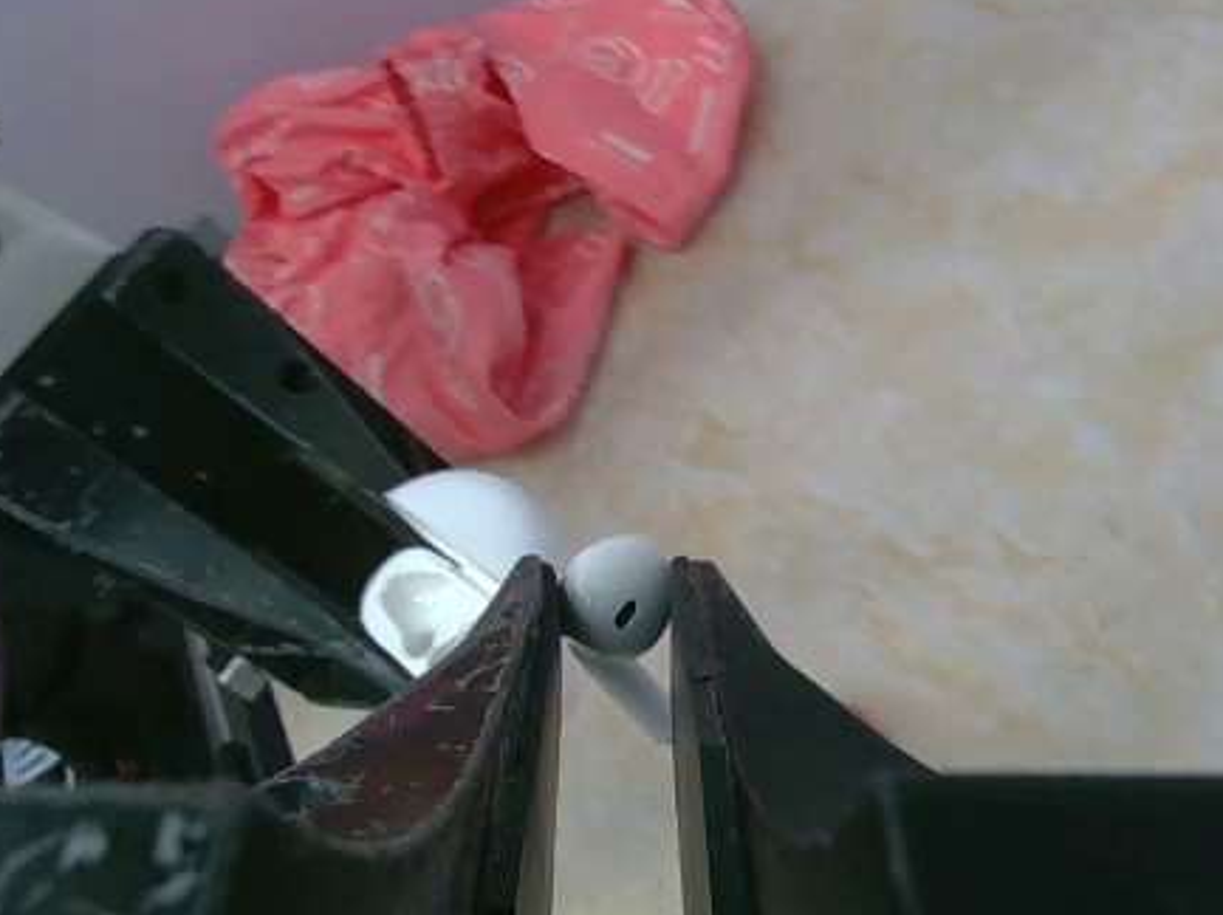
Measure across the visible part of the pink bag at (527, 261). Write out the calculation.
Actual size ≈ 20.3 cm
Edge pixels: (444, 27), (577, 402)
Apparent size = sqrt((577 - 444)^2 + (402 - 27)^2) = 398 px
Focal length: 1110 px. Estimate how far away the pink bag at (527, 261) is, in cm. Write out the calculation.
Depth = focal length * actual size / apparent size = 1110 * 20.3 / 398 = 56.6 cm
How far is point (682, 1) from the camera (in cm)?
61.4
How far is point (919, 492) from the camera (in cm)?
45.6
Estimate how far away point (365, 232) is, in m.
0.554
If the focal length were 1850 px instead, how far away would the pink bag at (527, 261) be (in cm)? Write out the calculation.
Depth = focal length * actual size / apparent size = 1850 * 20.3 / 398 = 94.4 cm
